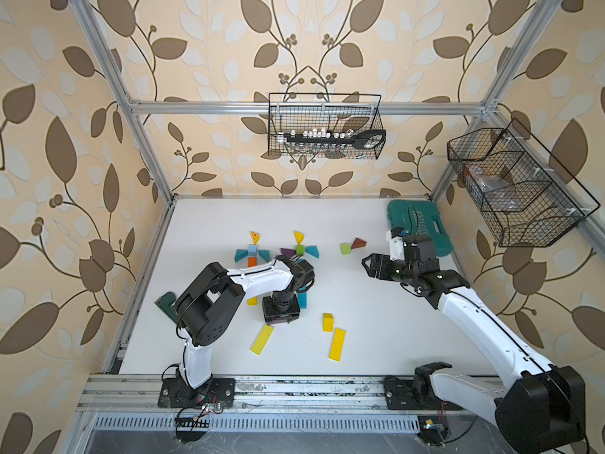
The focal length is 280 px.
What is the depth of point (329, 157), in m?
1.145
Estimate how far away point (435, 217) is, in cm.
110.2
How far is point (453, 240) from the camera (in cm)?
114.2
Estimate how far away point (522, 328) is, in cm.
81.9
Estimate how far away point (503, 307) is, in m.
0.878
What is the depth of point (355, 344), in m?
0.839
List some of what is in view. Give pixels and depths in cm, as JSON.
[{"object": "brown wooden block", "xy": [358, 243], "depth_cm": 104.9}, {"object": "teal triangular prism block", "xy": [239, 254], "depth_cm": 100.7}, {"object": "green plastic tool case", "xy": [416, 217], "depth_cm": 109.2}, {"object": "aluminium front rail", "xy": [360, 390], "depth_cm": 76.4}, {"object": "yellow-green rectangular block", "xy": [257, 346], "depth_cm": 83.3}, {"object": "plastic bag in basket", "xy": [500, 194], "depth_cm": 71.3}]
